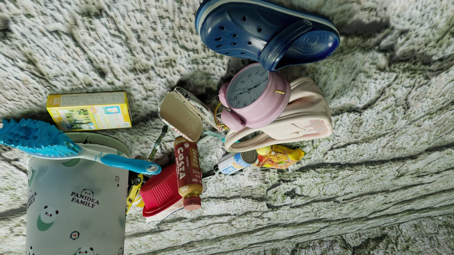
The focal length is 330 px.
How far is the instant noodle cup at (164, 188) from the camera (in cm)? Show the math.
Edge pixels: (174, 163), (148, 221)
True size: about 17.4 cm
Apparent size = sqrt((174 - 148)^2 + (221 - 163)^2) = 64 px
Depth = focal length * true size / apparent size = 330 * 17.4 / 64 = 89.7 cm
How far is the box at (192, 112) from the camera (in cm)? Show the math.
Edge pixels: (174, 88), (223, 130)
True size: about 13.3 cm
Apparent size = sqrt((223 - 174)^2 + (130 - 88)^2) = 65 px
Depth = focal length * true size / apparent size = 330 * 13.3 / 65 = 67.5 cm
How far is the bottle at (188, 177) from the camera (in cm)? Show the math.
Edge pixels: (184, 137), (191, 210)
True size: about 17.4 cm
Apparent size = sqrt((191 - 184)^2 + (210 - 137)^2) = 73 px
Depth = focal length * true size / apparent size = 330 * 17.4 / 73 = 78.7 cm
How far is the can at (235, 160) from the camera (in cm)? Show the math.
Edge pixels: (218, 168), (256, 151)
True size: about 11.4 cm
Apparent size = sqrt((256 - 218)^2 + (168 - 151)^2) = 42 px
Depth = focal length * true size / apparent size = 330 * 11.4 / 42 = 89.6 cm
